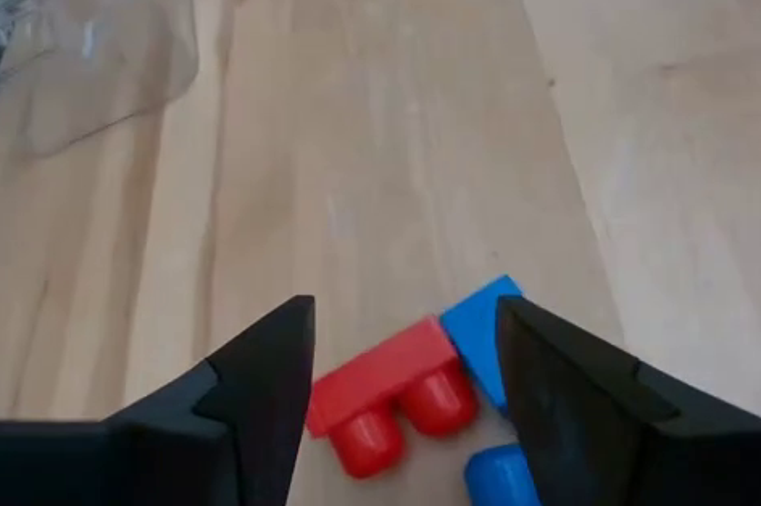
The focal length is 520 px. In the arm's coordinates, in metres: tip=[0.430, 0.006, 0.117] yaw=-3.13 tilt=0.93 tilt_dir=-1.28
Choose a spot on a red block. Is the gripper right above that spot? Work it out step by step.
Red block: pixel (405, 374)
Spot straight below the gripper: (481, 402)
Gap right in the image ≈ -0.025 m
Gap up in the image ≈ 0.009 m
Image right, in the arm's axes = (cos(yaw), sin(yaw)) = (cos(-3.13), sin(-3.13)) = (-1.000, -0.012)
Image up, in the arm's axes = (-sin(yaw), cos(yaw)) = (0.012, -1.000)
Move = gap right × image right + gap up × image up = -0.025 × (-1.000, -0.012) + 0.009 × (0.012, -1.000) = (0.025, -0.009) m
Target = tip + move = (0.430, 0.006) + (0.025, -0.009) = (0.455, -0.003) m
Length of the move = √(0.025² + (-0.009)²) = 0.027 m
Lined up (within 0.02 m)? 0.027 ≥ 0.02, so no
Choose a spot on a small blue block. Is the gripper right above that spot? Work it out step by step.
Small blue block: pixel (469, 319)
Spot straight below the gripper: (481, 402)
Gap right in the image ≈ 0.001 m
Gap up in the image ≈ 0.027 m
Image right, in the arm's axes = (cos(yaw), sin(yaw)) = (cos(-3.13), sin(-3.13)) = (-1.000, -0.012)
Image up, in the arm's axes = (-sin(yaw), cos(yaw)) = (0.012, -1.000)
Move = gap right × image right + gap up × image up = 0.001 × (-1.000, -0.012) + 0.027 × (0.012, -1.000) = (-0.001, -0.027) m
Target = tip + move = (0.430, 0.006) + (-0.001, -0.027) = (0.429, -0.021) m
Length of the move = √((-0.001)² + (-0.027)²) = 0.027 m
Lined up (within 0.02 m)? 0.027 ≥ 0.02, so no
